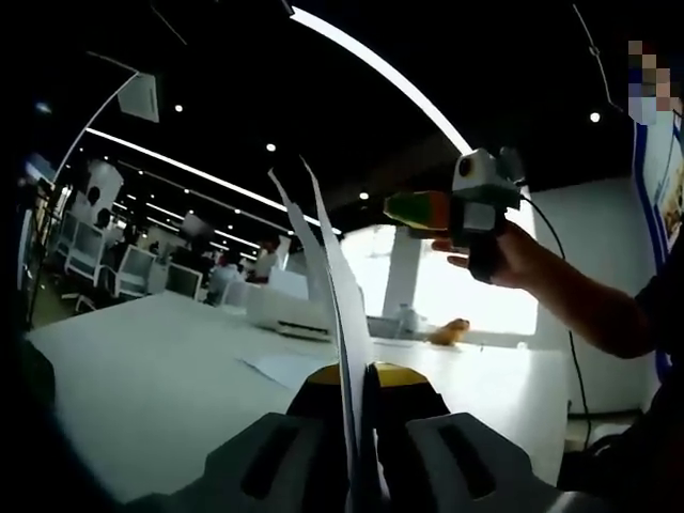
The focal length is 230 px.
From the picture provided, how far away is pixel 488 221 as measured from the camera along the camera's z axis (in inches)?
6.46

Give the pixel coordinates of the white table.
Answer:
(140, 385)

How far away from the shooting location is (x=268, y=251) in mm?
2816

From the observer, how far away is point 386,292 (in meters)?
3.67

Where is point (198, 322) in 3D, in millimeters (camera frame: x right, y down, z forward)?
(-436, 173, 466)

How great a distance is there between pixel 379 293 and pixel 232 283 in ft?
7.83

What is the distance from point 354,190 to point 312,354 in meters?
3.64

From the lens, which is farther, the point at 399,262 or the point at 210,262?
the point at 399,262

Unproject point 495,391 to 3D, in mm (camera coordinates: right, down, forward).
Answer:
(274, 276, 343)

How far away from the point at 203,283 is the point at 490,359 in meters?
2.65

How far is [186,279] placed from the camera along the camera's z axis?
1.80 m

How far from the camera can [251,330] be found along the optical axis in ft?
2.12

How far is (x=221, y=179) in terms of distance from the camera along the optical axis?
3.47 meters

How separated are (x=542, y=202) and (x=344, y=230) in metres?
4.01

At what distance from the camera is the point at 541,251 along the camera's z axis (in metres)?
0.19

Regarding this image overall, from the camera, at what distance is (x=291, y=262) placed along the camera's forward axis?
5.79 m

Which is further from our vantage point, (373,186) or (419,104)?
(373,186)

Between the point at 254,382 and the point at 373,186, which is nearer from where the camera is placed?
the point at 254,382
